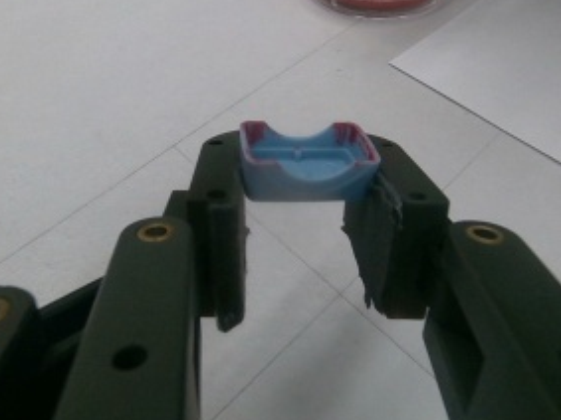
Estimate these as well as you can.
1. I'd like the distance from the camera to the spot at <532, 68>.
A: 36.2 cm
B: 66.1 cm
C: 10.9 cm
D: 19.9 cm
D
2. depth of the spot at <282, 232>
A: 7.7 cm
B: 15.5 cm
B
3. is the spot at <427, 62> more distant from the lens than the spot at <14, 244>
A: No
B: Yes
B
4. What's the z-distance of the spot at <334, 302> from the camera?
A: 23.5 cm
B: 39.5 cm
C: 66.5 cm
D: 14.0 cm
D
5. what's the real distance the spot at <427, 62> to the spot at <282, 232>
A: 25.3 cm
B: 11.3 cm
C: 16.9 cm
B
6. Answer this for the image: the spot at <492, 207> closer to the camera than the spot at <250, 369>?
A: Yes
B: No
B
